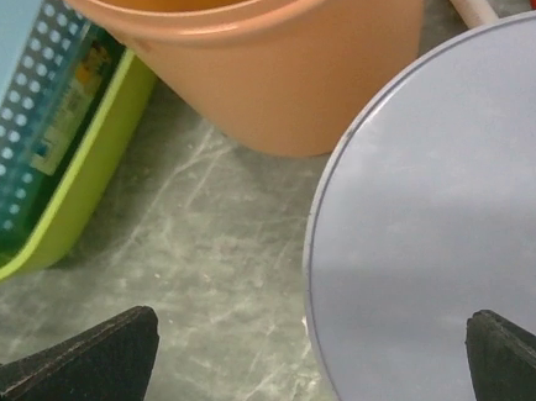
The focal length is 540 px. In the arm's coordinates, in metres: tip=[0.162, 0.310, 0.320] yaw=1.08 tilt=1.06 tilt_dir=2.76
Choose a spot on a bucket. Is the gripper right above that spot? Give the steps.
Bucket: at (273, 38)
Where the gripper would land: (342, 327)
Offset right in the image ≈ -0.043 m
Offset up in the image ≈ 0.147 m
Image right, in the arm's axes = (cos(yaw), sin(yaw)) = (cos(1.08), sin(1.08)) = (0.471, 0.882)
Image up, in the arm's axes = (-sin(yaw), cos(yaw)) = (-0.882, 0.471)
Move = offset right · image right + offset up · image up = -0.043 · (0.471, 0.882) + 0.147 · (-0.882, 0.471) = (-0.150, 0.031) m
Goal = tip + move = (0.162, 0.310) + (-0.150, 0.031) = (0.012, 0.341) m
Distance to move = √((-0.150)² + 0.031²) = 0.153 m
Lined up (within 0.02 m)? 0.153 ≥ 0.02, so no
